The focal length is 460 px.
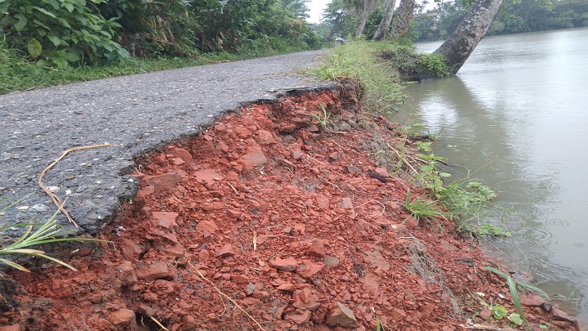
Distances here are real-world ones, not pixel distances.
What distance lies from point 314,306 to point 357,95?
261 cm

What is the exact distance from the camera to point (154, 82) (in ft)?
13.2

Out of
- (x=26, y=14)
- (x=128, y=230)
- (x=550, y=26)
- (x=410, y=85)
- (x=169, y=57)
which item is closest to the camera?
(x=128, y=230)

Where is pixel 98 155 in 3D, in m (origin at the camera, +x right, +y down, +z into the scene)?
(-0.75, -0.04, 1.76)

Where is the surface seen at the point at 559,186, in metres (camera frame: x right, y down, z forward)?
(1.72, 0.14, 2.96)

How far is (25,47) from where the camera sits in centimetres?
470

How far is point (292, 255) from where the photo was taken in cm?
158

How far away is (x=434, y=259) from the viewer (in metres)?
2.01

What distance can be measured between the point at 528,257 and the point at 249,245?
1469 millimetres

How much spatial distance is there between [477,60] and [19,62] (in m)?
10.9

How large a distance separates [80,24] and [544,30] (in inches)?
1090

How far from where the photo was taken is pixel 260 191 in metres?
1.91

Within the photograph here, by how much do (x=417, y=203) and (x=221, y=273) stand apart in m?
1.26

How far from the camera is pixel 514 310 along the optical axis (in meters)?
1.85

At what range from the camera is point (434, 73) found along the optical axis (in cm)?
984

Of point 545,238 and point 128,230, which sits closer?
point 128,230

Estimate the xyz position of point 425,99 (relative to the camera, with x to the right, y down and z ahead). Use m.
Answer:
(2.00, -1.00, 6.93)

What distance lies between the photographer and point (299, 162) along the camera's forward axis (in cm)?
235

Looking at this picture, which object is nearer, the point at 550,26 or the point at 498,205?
the point at 498,205

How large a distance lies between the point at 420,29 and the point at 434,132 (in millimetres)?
29034

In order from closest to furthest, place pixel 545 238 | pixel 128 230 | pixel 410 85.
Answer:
1. pixel 128 230
2. pixel 545 238
3. pixel 410 85

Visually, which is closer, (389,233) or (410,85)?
(389,233)

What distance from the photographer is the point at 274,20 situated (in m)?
12.7
